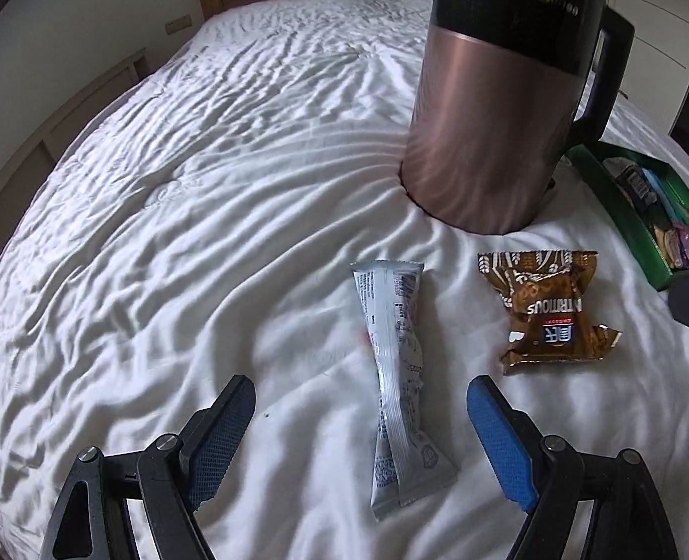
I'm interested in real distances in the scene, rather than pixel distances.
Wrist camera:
<question>So how far is the spot at pixel (467, 461) from the spot at pixel (532, 347)?</question>
<answer>7.6 cm.</answer>
<question>please estimate depth for the spot at pixel (264, 439)</question>
<answer>15.4 cm.</answer>
<question>Can you tell how far the spot at pixel (406, 243) is from the camera?</question>
<answer>22.4 cm.</answer>
<question>So how far away from us is the spot at pixel (464, 232) in this picture?</question>
<answer>24.4 cm.</answer>
<question>Which is nearer to the camera, would you say: the spot at pixel (428, 426) or the spot at pixel (182, 223)?</question>
<answer>The spot at pixel (428, 426).</answer>
<question>How far does the spot at pixel (464, 232) sit from the spot at pixel (406, 243)?</question>
<answer>6.0 cm.</answer>
